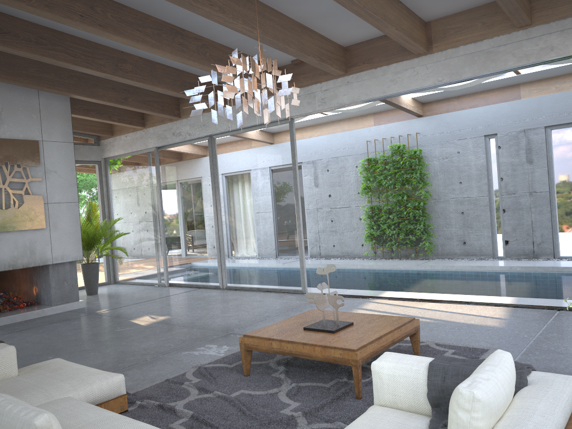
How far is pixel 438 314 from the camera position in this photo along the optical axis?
571 cm

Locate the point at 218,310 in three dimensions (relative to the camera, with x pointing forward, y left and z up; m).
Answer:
(6.94, 0.95, -1.34)

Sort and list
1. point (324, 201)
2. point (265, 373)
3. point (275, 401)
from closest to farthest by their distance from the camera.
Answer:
point (275, 401) < point (265, 373) < point (324, 201)

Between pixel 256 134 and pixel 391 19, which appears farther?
pixel 256 134

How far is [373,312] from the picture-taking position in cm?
605

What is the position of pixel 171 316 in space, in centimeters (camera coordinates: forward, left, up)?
(677, 157, -139)

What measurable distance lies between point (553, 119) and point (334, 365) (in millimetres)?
7362

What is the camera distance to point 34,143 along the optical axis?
751 cm

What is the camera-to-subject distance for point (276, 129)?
789 cm

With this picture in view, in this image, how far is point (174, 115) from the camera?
893cm

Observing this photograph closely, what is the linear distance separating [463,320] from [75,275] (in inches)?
237

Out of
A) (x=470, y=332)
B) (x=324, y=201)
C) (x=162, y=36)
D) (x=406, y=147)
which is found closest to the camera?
(x=470, y=332)

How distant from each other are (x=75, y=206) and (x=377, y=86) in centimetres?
509

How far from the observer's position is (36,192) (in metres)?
7.54

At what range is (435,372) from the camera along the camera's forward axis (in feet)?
7.92

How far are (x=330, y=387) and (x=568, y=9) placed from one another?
457 cm

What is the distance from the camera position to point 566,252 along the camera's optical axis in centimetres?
918

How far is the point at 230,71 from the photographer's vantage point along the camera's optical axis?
3.05m

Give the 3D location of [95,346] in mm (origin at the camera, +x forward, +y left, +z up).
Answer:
(5466, 2105, -1452)

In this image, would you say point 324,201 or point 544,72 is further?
point 324,201

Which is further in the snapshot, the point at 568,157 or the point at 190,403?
the point at 568,157

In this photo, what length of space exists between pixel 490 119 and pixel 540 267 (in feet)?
10.1

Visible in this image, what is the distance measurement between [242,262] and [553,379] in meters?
6.64
